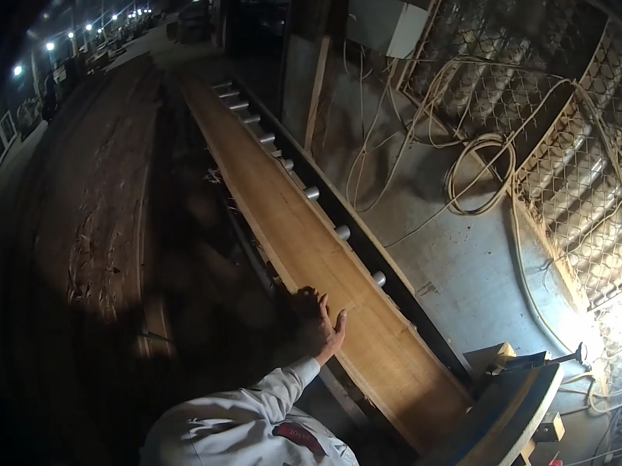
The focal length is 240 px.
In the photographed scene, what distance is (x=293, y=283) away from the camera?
65.9 centimetres

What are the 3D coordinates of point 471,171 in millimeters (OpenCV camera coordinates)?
(670, -265, 819)

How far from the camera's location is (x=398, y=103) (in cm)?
101.9

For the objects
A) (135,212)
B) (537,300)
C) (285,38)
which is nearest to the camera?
(537,300)

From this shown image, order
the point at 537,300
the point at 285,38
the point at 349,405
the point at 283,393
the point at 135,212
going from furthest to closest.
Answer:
the point at 285,38 > the point at 135,212 > the point at 537,300 > the point at 349,405 > the point at 283,393

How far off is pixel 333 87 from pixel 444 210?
3.605 ft

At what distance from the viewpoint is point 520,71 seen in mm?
453

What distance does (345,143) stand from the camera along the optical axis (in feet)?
5.096

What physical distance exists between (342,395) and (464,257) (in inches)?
34.84

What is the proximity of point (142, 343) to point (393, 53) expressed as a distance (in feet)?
5.475

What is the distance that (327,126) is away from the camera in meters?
1.677

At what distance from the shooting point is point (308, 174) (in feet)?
3.059

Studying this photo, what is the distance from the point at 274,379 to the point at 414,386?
0.392m

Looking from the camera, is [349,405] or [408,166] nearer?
[349,405]

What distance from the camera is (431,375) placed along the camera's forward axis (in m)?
0.537

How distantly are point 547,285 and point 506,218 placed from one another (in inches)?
13.44

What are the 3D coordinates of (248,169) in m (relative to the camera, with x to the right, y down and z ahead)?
(-0.235, -0.234, 0.850)

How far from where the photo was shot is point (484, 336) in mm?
960

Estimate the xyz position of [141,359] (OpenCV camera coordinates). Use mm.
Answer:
(-723, 511, 703)

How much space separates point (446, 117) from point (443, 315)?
1.128 meters

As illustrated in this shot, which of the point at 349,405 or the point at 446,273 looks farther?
the point at 446,273

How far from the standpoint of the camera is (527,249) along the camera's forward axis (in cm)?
65.5

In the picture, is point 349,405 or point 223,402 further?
point 349,405
